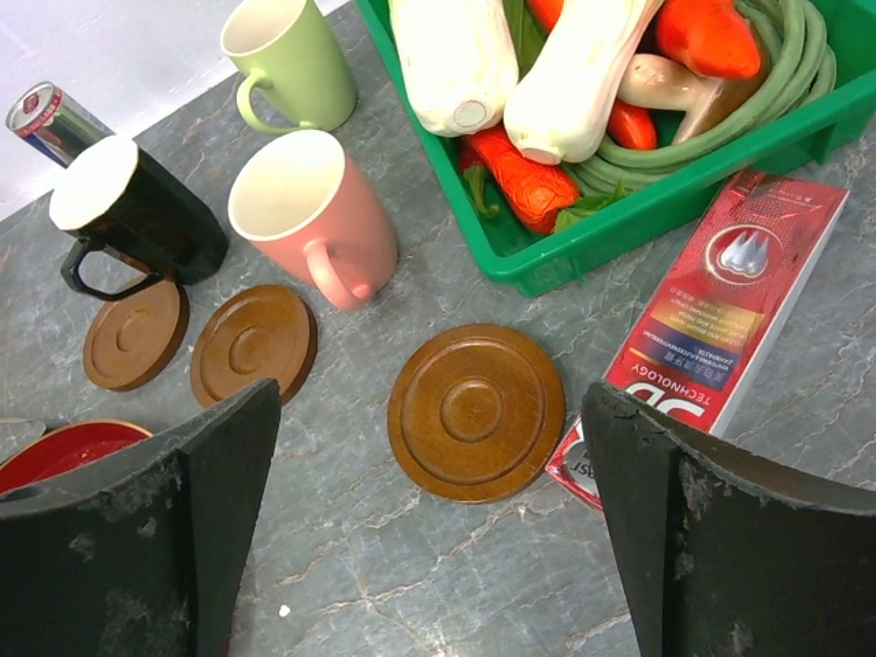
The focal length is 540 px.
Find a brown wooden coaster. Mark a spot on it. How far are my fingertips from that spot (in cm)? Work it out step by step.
Where the fingertips would meet: at (428, 394), depth: about 14.9 cm
Brown wooden coaster: at (475, 400), depth: about 32.5 cm
Ahead = object depth - fingertip depth = 32.5 - 14.9 = 17.6 cm
Right of the fingertips: about 2.6 cm
Down from the fingertips: about 2.5 cm
Straight-line distance = sqrt(ahead^2 + right^2 + down^2) = sqrt(17.6^2 + 2.6^2 + 2.5^2) = 18.0 cm
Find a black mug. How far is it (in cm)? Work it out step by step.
Pixel: (123, 205)
Edge pixels: (72, 288), (179, 182)
Apparent size = sqrt((179 - 72)^2 + (288 - 182)^2) = 151 px
Actual size: about 11.0 cm
Distance = focal length * actual size / apparent size = 540 * 11.0 / 151 = 39.3 cm
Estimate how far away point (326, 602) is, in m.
0.314
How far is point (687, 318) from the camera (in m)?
0.266
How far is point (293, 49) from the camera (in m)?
0.410
